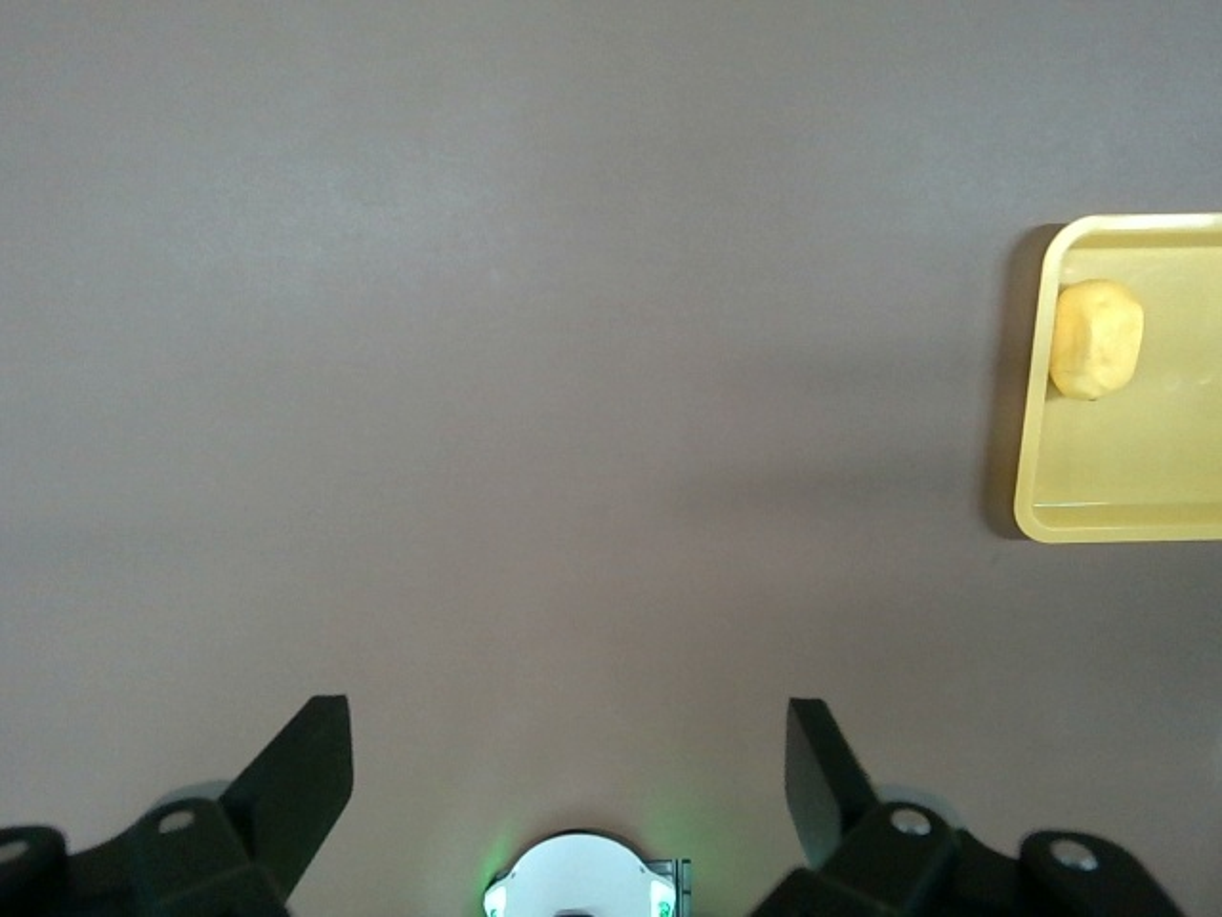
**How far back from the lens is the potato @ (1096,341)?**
Around 55.4 centimetres

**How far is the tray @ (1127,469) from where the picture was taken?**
Around 61.2 centimetres

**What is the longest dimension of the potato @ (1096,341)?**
Around 9.3 centimetres

